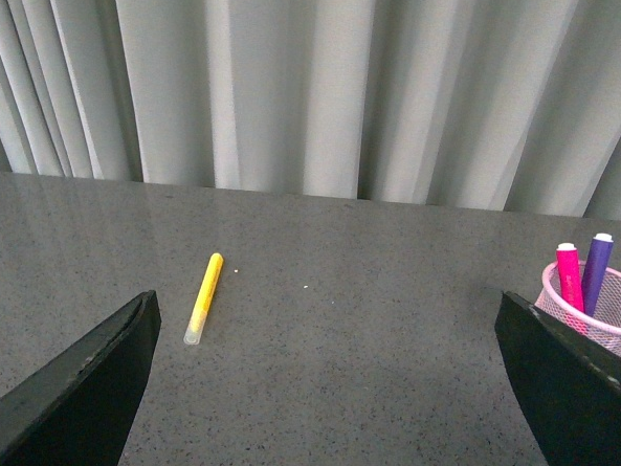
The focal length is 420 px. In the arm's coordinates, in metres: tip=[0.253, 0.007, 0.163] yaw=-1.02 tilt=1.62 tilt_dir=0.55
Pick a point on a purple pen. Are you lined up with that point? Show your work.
Purple pen: pixel (601, 245)
Where the gripper would land if lowered straight down: below the picture
Offset right in the picture ≈ 0.276 m
Offset up in the picture ≈ 0.238 m
Picture right, in the arm's axes = (cos(yaw), sin(yaw)) = (cos(-1.02), sin(-1.02)) = (0.523, -0.852)
Picture up, in the arm's axes = (-sin(yaw), cos(yaw)) = (0.852, 0.523)
Move = offset right · picture right + offset up · picture up = 0.276 · (0.523, -0.852) + 0.238 · (0.852, 0.523) = (0.347, -0.111) m
Target = tip + move = (0.253, 0.007) + (0.347, -0.111) = (0.600, -0.104) m
Distance to move = √(0.347² + (-0.111)²) = 0.364 m
Lined up (within 0.02 m)? 0.364 ≥ 0.02, so no
